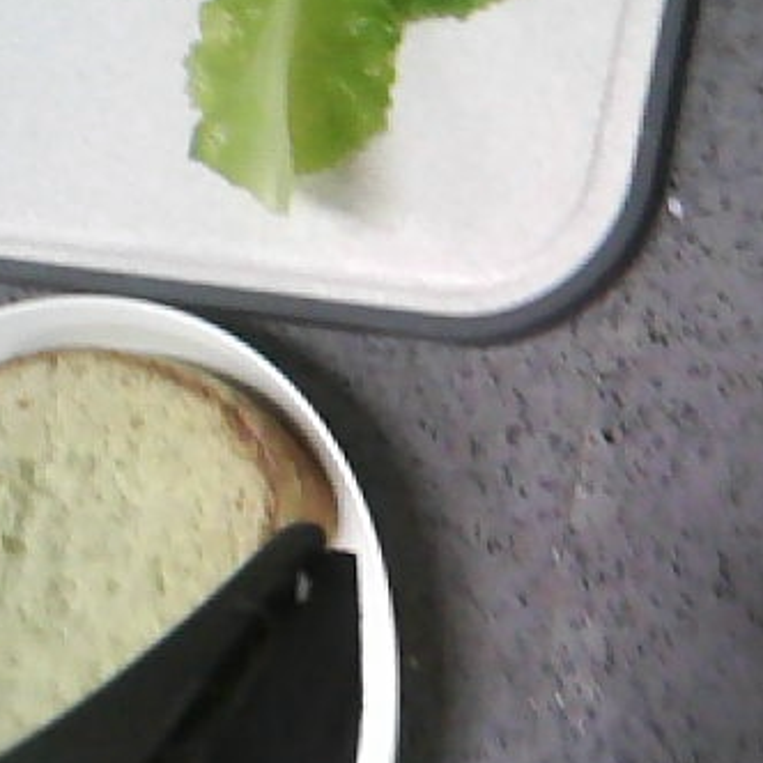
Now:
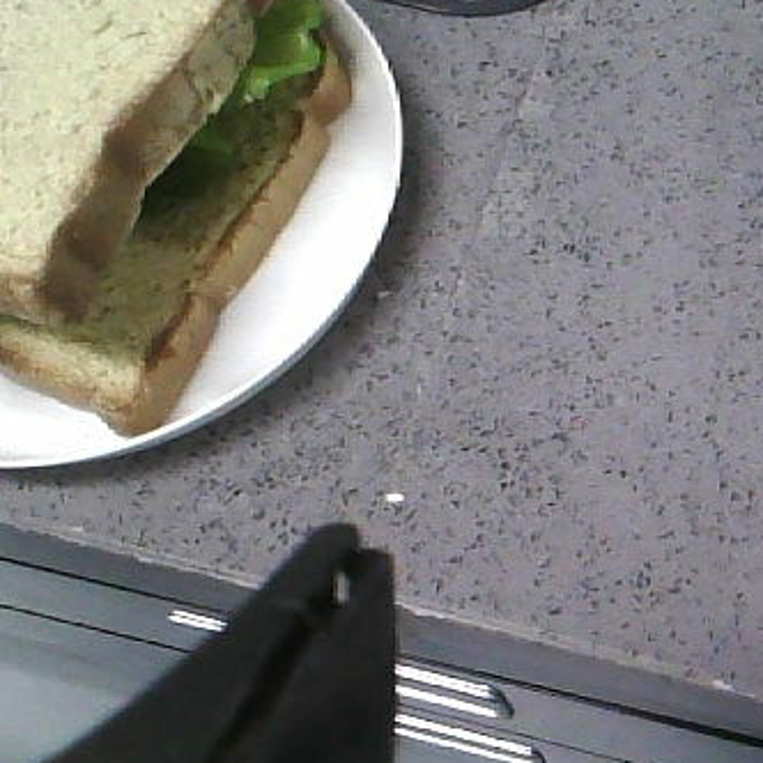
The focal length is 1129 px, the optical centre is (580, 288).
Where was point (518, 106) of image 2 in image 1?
[569, 504]
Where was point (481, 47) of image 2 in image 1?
[507, 399]
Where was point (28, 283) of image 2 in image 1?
out of view
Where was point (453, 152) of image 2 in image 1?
[484, 594]
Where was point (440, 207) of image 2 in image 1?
[473, 698]
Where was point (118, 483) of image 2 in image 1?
out of view
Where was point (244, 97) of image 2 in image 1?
hidden
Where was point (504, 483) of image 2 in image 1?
out of view
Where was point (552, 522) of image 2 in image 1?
out of view
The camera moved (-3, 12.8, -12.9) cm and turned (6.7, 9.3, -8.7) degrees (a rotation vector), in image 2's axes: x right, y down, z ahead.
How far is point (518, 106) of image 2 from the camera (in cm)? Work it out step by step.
In image 1: (569, 504)
Lens distortion: small
Corrected for the turn = (569, 504) rotated by (-6.7, -9.3, 8.7) degrees = (336, 631)
Parallax in y = 631 - 106 = 525 px
Pixels from centre = 631 - 288 = 343 px
Depth = (focal length * move down - pixels from centre * move ahead) / parallax = (1129 * 12.8 - 343 * (-12.9)) / 525 = (14451.2 - (-4424.7)) / 525 = 18875.9 / 525 = 36.0 cm
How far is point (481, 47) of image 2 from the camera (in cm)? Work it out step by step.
In image 1: (507, 399)
Lens distortion: small
Corrected for the turn = (507, 399) rotated by (-6.7, -9.3, 8.7) degrees = (290, 512)
Parallax in y = 512 - 47 = 465 px
Pixels from centre = 512 - 288 = 224 px
Depth = (focal length * move down - pixels from centre * move ahead) / parallax = (1129 * 12.8 - 224 * (-12.9)) / 465 = (14451.2 - (-2889.6)) / 465 = 17340.8 / 465 = 37.3 cm
